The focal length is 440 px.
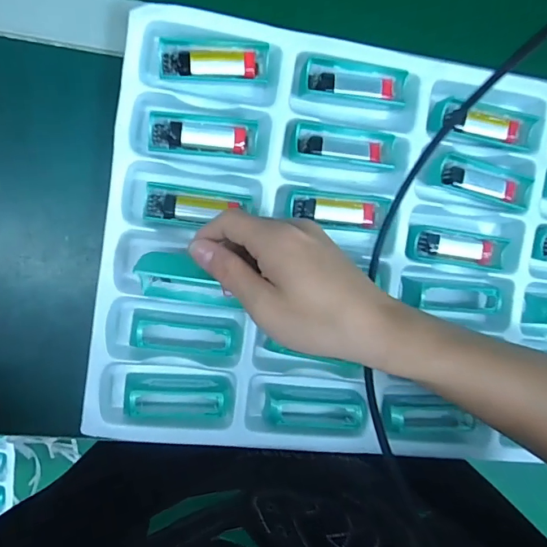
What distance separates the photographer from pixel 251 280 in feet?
0.85

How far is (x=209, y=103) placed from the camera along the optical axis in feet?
1.05

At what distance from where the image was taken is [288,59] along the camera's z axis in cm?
32.4

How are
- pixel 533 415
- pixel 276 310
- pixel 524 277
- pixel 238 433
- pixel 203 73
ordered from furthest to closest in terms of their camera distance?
pixel 524 277 > pixel 238 433 > pixel 203 73 > pixel 533 415 > pixel 276 310

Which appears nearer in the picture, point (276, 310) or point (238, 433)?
point (276, 310)

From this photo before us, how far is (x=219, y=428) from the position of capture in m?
0.35

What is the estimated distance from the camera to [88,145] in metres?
0.31

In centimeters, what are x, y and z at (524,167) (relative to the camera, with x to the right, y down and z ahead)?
(20.1, -8.7, 38.9)

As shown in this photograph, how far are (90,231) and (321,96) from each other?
20.4 cm

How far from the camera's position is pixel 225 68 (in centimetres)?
31.8

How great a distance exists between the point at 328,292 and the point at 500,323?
215 millimetres

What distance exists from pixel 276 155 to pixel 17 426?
0.939 feet

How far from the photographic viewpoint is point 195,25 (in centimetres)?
30.3

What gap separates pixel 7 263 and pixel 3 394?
0.10 m

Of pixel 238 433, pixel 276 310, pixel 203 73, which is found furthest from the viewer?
pixel 238 433

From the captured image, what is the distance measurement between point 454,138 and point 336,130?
0.320ft

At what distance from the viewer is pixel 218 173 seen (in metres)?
0.33

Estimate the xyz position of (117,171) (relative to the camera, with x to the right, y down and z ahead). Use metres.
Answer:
(-0.114, -0.073, 0.300)

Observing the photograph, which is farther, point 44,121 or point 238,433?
point 238,433

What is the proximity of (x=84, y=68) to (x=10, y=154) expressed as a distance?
0.279 feet

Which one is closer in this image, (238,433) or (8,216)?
(8,216)

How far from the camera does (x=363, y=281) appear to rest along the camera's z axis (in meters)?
0.28

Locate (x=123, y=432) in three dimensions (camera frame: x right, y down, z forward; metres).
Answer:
(-0.117, 0.121, 0.326)
